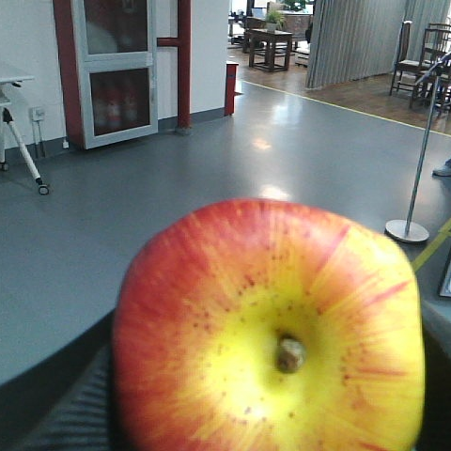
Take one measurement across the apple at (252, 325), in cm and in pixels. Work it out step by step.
True span ≈ 6.2 cm
Opposite edges: (114, 325), (420, 325)
Apparent span = 420 - 114 = 306 px
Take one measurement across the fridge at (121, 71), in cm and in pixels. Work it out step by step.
True span ≈ 70.9 cm
Opposite edges: (61, 75), (155, 70)
Apparent span = √((155 - 61)² + (75 - 70)²) = 94 px
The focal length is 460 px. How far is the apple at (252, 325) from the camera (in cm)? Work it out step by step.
Depth = focal length × true span / apparent span = 460 × 6.2 / 306 = 9.3 cm
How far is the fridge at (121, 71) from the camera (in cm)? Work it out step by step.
Depth = focal length × true span / apparent span = 460 × 70.9 / 94 = 347.0 cm
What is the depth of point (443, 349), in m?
0.093
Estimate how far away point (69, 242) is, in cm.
250.7
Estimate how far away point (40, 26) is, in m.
3.123
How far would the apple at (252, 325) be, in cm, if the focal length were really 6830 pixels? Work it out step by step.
Depth = focal length × true span / apparent span = 6830 × 6.2 / 306 = 138.4 cm
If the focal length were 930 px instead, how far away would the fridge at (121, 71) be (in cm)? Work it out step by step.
Depth = focal length × true span / apparent span = 930 × 70.9 / 94 = 701.5 cm
